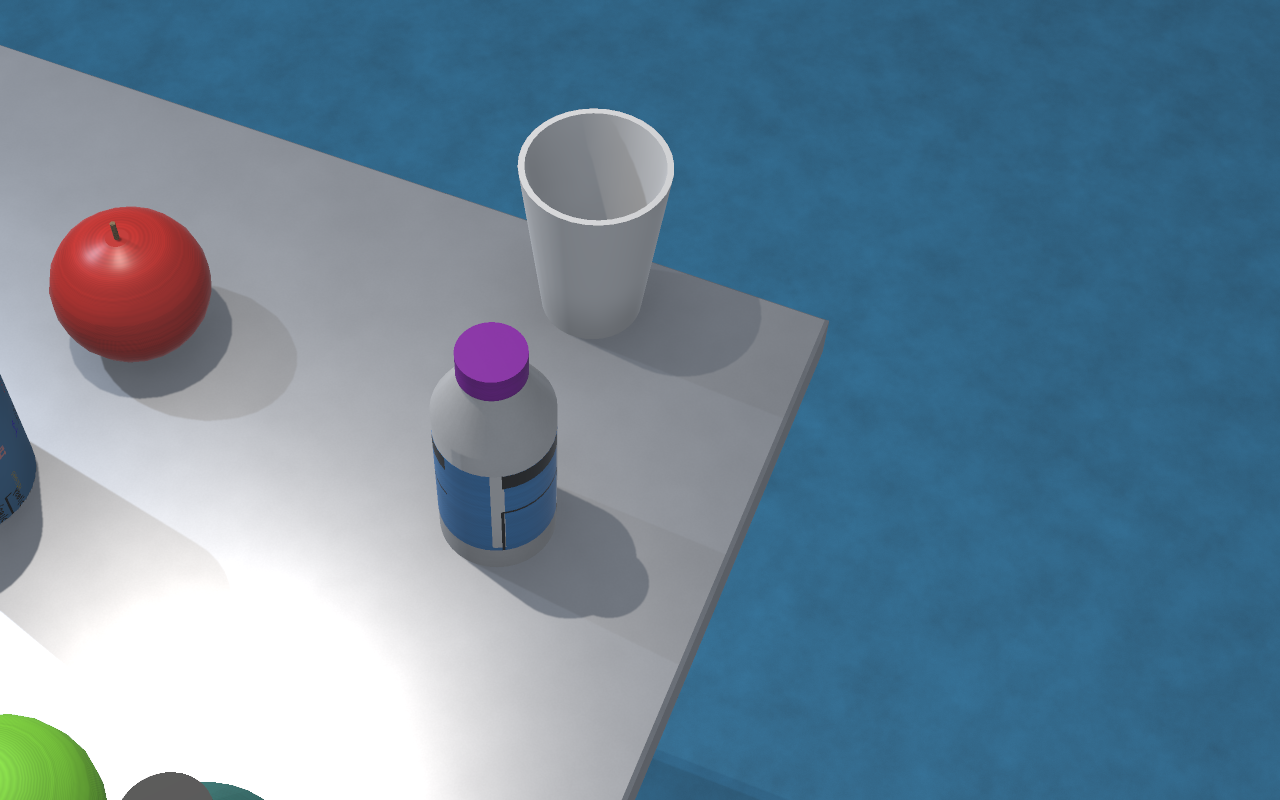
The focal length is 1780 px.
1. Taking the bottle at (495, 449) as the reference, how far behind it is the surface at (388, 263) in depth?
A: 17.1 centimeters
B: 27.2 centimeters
A
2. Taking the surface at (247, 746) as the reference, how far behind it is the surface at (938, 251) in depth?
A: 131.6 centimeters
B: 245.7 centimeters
A
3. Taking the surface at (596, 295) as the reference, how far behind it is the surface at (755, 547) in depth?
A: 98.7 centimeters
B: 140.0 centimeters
A
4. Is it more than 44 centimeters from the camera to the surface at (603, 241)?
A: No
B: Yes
B
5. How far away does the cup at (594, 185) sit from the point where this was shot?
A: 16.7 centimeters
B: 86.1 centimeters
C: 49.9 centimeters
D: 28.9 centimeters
B
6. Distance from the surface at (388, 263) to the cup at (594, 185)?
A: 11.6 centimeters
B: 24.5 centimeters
A
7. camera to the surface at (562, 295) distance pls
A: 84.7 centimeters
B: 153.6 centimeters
A
